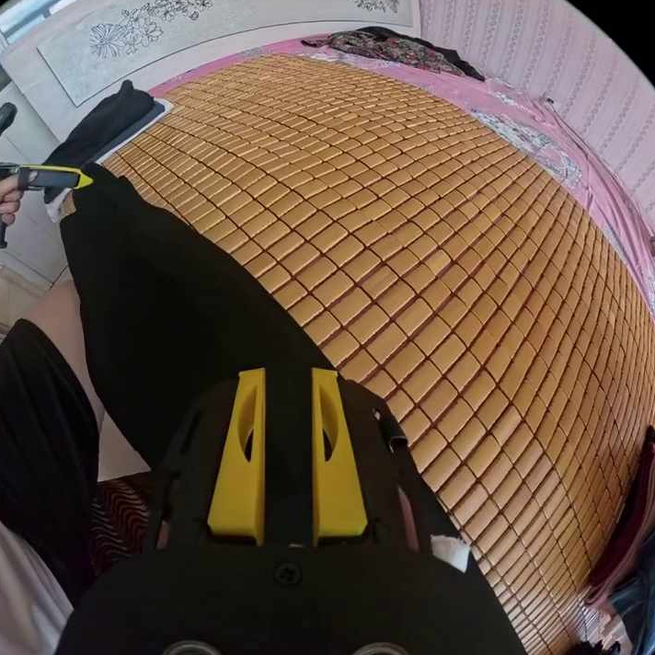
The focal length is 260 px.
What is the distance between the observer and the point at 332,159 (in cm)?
31.2

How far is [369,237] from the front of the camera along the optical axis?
0.857 feet

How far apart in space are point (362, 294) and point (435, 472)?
0.167m

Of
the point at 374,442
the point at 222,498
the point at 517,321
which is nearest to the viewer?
the point at 222,498

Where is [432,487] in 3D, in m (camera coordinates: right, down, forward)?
(0.093, 0.127, 0.179)

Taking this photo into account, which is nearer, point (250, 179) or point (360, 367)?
point (360, 367)

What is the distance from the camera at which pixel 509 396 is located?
0.212 m

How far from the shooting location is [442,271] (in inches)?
10.13

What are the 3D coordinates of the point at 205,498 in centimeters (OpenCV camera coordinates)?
(-3.2, 4.4, 5.3)

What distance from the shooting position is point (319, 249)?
0.252 meters

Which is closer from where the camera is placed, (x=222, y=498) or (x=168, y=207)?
(x=222, y=498)

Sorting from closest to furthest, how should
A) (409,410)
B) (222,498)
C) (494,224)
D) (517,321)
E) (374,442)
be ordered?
(222,498) < (374,442) < (409,410) < (517,321) < (494,224)

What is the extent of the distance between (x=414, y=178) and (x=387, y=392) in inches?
11.08

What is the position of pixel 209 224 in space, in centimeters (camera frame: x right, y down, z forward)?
(-12.8, -12.1, 26.2)

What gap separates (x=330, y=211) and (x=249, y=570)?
0.970 feet

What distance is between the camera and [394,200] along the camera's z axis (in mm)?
291

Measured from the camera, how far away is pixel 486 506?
0.564 feet

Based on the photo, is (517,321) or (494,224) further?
(494,224)

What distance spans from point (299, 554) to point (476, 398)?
0.725 ft

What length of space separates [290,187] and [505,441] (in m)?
0.347

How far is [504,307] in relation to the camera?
251mm

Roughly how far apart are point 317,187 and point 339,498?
30.9cm

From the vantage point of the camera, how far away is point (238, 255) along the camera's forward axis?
0.248 metres
